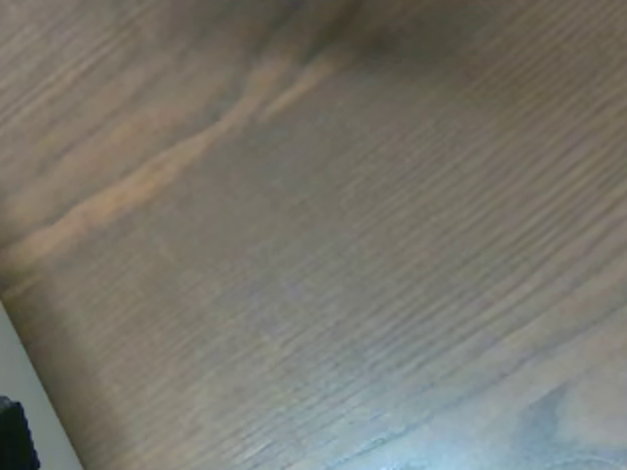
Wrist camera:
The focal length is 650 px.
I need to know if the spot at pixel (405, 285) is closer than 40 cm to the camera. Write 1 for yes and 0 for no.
1
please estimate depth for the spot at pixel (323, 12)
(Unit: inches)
12.4 in
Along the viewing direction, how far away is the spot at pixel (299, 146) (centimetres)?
31.5 cm
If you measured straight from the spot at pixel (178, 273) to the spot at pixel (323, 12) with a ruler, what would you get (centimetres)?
14.7 cm
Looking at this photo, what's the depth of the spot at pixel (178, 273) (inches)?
12.8 in
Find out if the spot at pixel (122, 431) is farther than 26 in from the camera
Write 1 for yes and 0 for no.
0
